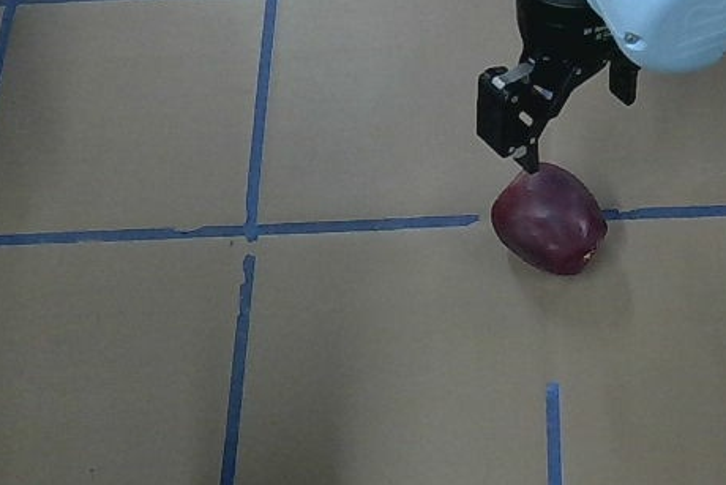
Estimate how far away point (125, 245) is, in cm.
89.8
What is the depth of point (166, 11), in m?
0.99
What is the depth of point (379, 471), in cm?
80.6
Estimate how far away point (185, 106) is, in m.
0.95
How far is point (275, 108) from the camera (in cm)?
94.2
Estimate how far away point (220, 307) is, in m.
0.87
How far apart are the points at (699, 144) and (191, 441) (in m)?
0.46
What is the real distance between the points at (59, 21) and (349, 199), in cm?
33.2
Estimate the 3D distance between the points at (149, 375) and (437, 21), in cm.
38.3
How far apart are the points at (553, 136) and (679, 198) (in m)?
0.12
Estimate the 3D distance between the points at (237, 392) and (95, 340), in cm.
12.6
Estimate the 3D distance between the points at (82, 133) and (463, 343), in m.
0.39
